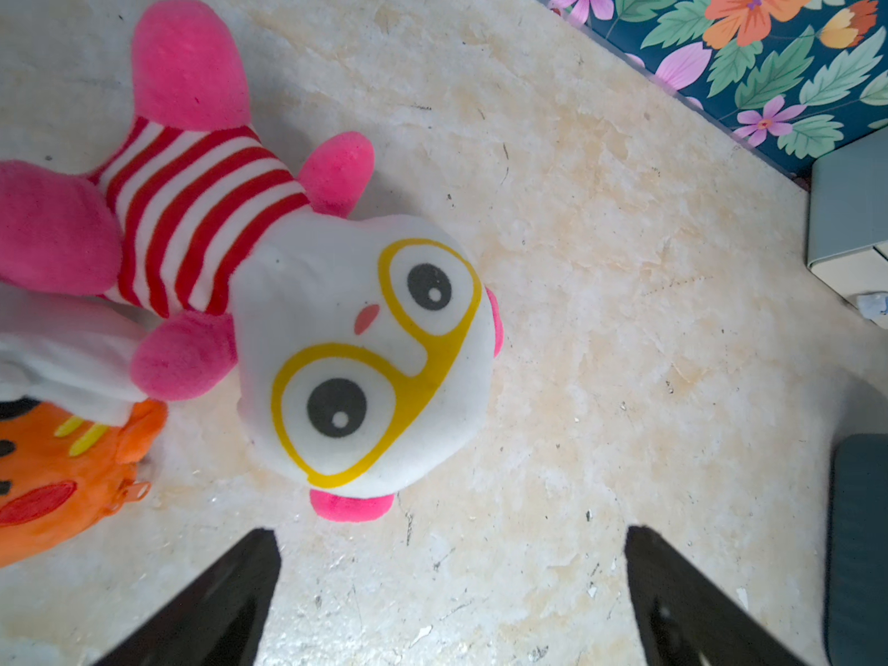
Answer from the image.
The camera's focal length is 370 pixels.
(1) Suppose the image is rotated so its left edge becomes the top edge. Would the white plush toy located at (363, 346) be below or above the orange plush located at (29, 490)? Return JSON.
Solution: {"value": "below"}
(2) In this frame rotated by 180 degrees, is the white plush toy located at (363, 346) to the right or left of the orange plush located at (29, 490)? Return JSON.
Solution: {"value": "left"}
